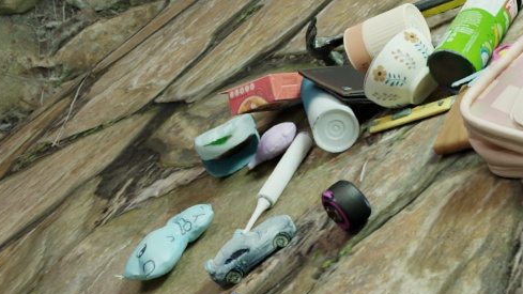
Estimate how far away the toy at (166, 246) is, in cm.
135.5
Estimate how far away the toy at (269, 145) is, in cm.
143.6
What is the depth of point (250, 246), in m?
1.183
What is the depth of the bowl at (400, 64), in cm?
130.4
